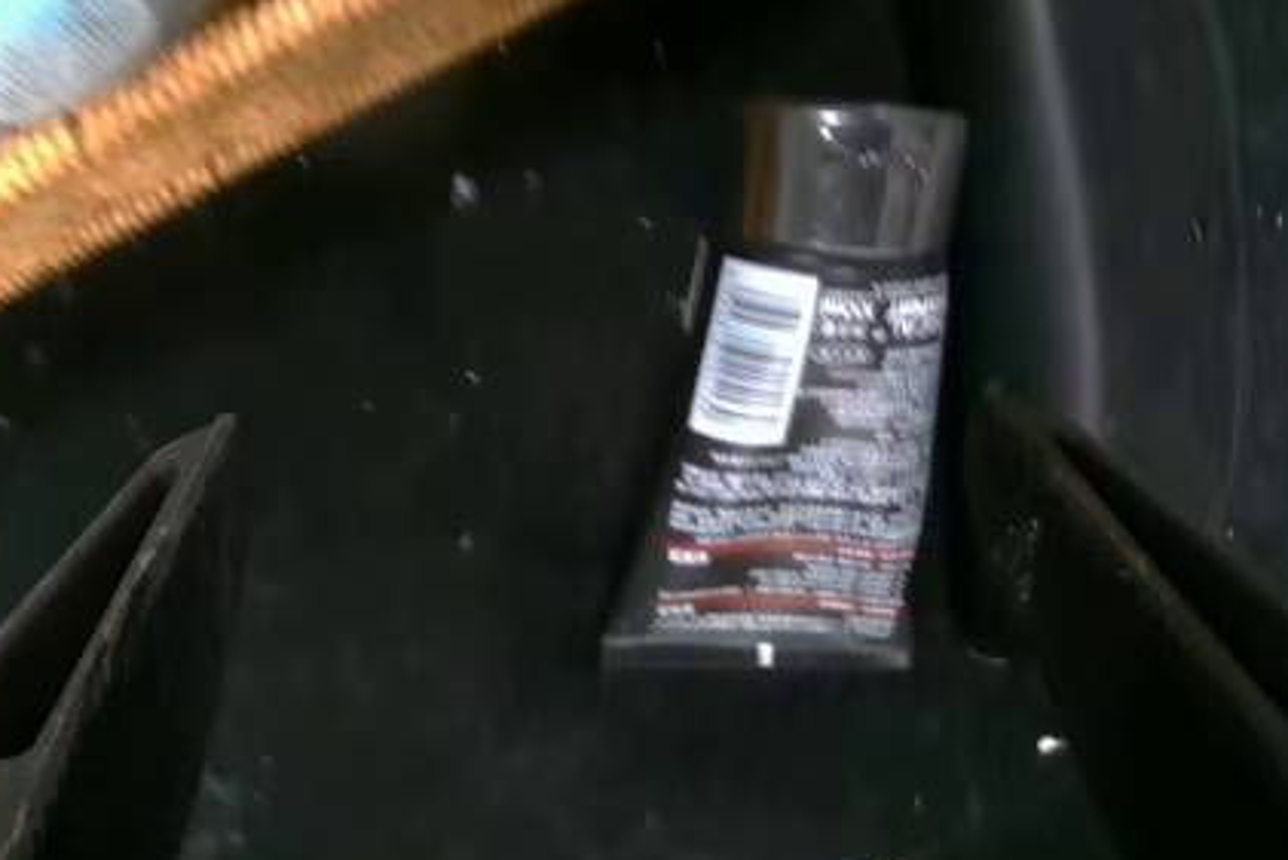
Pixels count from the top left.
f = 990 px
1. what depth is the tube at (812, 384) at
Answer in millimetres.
196 millimetres
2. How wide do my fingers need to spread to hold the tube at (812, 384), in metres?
0.050 metres
